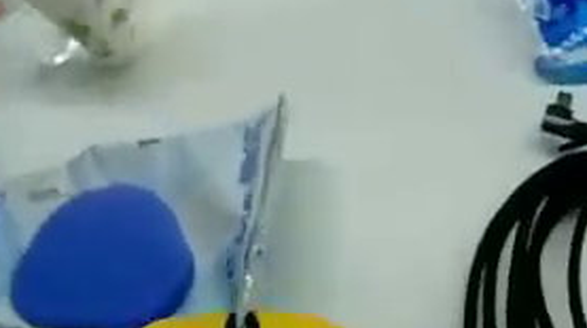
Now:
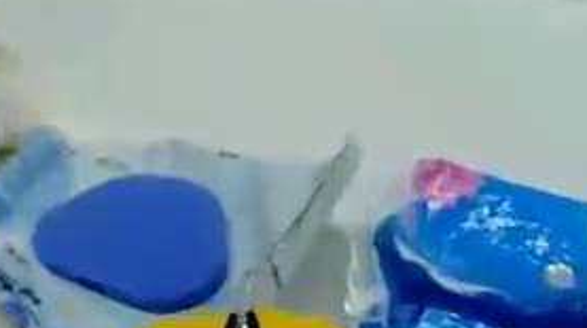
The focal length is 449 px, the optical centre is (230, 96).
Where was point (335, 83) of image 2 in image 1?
out of view
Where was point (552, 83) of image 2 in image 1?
out of view
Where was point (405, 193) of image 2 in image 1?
out of view
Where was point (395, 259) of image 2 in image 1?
out of view
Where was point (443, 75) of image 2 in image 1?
out of view
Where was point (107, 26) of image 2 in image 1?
out of view
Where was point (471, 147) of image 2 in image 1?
out of view
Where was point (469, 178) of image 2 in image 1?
out of view
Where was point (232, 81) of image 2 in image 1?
out of view
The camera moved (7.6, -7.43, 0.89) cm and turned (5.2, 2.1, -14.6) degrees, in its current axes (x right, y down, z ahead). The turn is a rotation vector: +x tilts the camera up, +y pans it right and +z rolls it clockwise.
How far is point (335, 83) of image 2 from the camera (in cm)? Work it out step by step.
Match in image 1: out of view, so can't triangulate
Estimated depth ≈ 28.0 cm
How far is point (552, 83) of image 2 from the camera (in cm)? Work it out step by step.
Match in image 1: out of view, so can't triangulate
Estimated depth ≈ 23.1 cm
